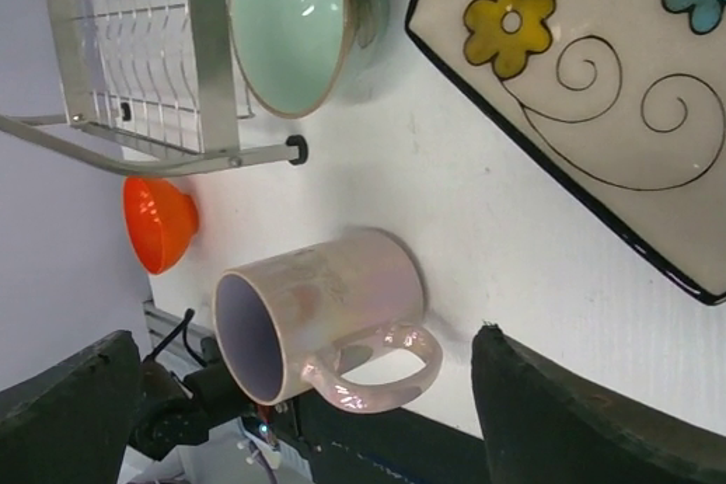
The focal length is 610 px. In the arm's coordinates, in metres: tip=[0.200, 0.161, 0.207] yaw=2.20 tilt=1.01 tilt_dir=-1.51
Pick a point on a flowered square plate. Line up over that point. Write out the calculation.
Flowered square plate: at (673, 52)
Spot straight below the gripper: (659, 205)
Gap right in the image ≈ -0.010 m (as if seen from straight overhead; perspective puts the point's pixel right of the landing spot)
Gap up in the image ≈ 0.059 m
Image right, in the arm's axes = (cos(yaw), sin(yaw)) = (cos(2.20), sin(2.20)) = (-0.589, 0.808)
Image up, in the arm's axes = (-sin(yaw), cos(yaw)) = (-0.808, -0.589)
Move = gap right * image right + gap up * image up = -0.010 * (-0.589, 0.808) + 0.059 * (-0.808, -0.589) = (-0.042, -0.043) m
Goal = tip + move = (0.200, 0.161) + (-0.042, -0.043) = (0.158, 0.118) m
Distance to move = sqrt((-0.042)^2 + (-0.043)^2) = 0.060 m
Already lined up (within 0.02 m)? 0.060 >= 0.02, so no
